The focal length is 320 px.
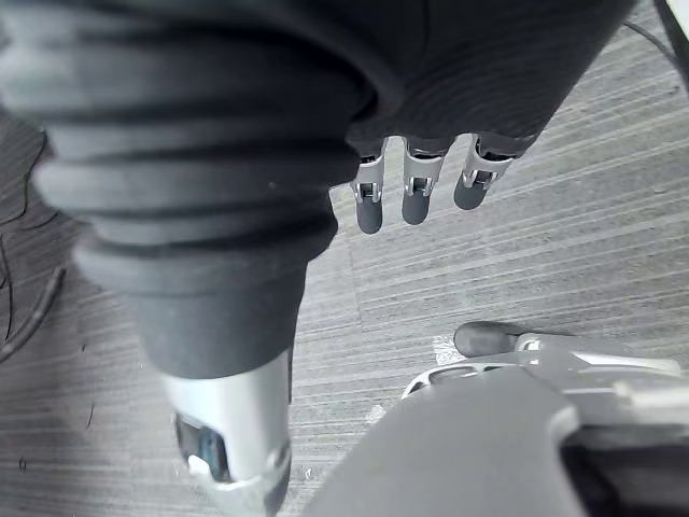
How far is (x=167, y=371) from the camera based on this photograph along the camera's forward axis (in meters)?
0.064

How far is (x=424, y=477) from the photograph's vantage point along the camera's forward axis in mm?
65

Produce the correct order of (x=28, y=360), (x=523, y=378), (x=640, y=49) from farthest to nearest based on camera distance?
1. (x=28, y=360)
2. (x=640, y=49)
3. (x=523, y=378)

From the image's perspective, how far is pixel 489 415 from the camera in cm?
8.1

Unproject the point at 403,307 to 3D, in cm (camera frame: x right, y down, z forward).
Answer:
(13.3, 7.0, 64.5)

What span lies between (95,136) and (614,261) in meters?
0.684

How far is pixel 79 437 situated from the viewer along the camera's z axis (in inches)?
38.68

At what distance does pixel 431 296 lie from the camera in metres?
0.627

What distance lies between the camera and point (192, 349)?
2.37 inches

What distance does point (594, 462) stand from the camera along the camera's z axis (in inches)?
2.88

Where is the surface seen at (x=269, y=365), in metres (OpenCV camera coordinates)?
(-0.014, 0.019, 0.066)

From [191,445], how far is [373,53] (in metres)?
0.085

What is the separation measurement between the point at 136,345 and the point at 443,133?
3.403 ft

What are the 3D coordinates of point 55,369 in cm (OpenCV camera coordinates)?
(-91.6, 31.8, 104.9)

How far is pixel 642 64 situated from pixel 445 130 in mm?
715

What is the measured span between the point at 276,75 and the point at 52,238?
4.702 feet

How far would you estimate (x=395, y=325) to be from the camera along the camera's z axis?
648mm

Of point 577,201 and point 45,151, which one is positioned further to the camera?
point 45,151

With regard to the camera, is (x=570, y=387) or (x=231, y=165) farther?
(x=570, y=387)

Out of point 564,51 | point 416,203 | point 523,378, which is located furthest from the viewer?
point 416,203

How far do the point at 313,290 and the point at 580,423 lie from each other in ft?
2.130

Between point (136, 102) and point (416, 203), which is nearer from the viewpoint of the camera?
point (136, 102)

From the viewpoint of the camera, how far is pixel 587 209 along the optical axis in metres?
0.544
